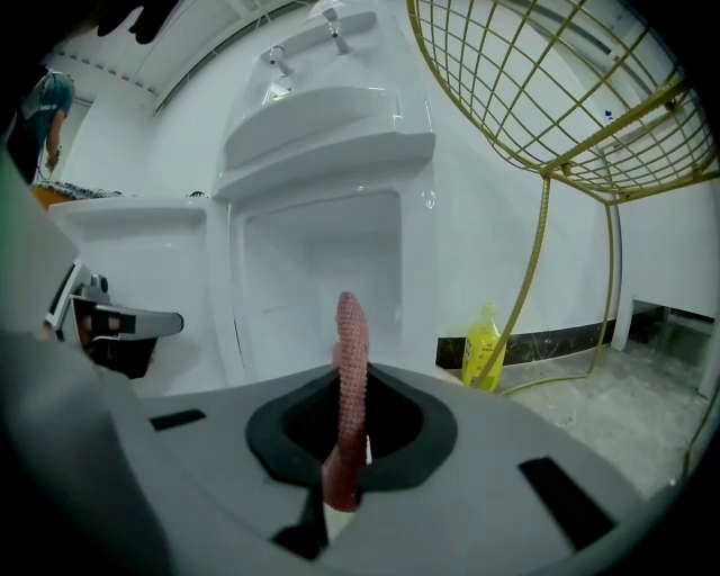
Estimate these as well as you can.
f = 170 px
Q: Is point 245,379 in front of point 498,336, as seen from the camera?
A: Yes.
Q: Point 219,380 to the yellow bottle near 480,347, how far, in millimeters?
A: 486 millimetres.
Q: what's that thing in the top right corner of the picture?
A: it's a gold-coloured wire basket on thin metal legs.
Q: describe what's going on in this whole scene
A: a wide fisheye view looks past a grey gripper mount, with a pinkish-red textured piece sticking up in the middle, towards white basins and taps. on the right there's a wire basket on a stand with a yellow bottle on the floor near it. part of a person in a teal top shows at the far left.
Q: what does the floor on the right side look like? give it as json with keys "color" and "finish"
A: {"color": "grey", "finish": "marbled"}
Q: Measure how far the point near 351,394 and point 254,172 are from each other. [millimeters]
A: 230 millimetres.
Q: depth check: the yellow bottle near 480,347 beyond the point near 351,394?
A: Yes.
